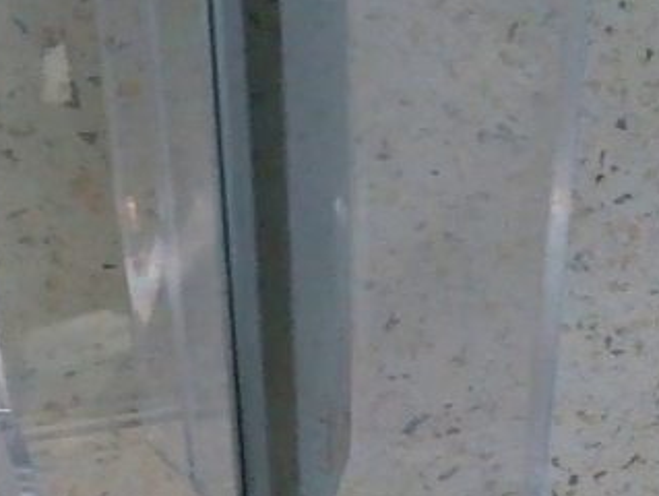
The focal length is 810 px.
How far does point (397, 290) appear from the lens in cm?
16.4

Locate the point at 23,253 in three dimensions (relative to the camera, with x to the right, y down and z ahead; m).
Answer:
(-0.055, 0.001, 0.142)

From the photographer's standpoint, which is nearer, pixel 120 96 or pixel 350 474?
pixel 120 96

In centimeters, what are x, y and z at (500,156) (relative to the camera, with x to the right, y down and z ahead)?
(3.3, -1.8, 16.1)

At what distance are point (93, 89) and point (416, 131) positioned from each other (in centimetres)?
5.9

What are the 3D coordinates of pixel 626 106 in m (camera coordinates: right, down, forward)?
(0.058, -0.028, 0.165)

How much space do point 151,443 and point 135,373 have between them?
16 millimetres

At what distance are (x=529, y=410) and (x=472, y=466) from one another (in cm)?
1.8

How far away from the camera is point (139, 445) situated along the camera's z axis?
0.160m

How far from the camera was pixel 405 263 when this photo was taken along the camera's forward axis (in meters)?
0.162

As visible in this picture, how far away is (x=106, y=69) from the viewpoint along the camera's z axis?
136mm

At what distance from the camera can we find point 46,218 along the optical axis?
0.141 metres

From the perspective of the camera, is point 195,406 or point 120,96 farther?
point 195,406

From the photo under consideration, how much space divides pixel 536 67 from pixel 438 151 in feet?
0.079

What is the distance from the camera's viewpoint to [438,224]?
16.2 centimetres

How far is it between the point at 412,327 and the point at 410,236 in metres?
0.020

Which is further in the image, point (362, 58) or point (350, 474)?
point (350, 474)

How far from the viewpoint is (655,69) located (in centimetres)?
16.4

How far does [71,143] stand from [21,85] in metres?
0.012

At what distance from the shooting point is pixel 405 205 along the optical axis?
158 mm

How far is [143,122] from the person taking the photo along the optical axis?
0.140 meters
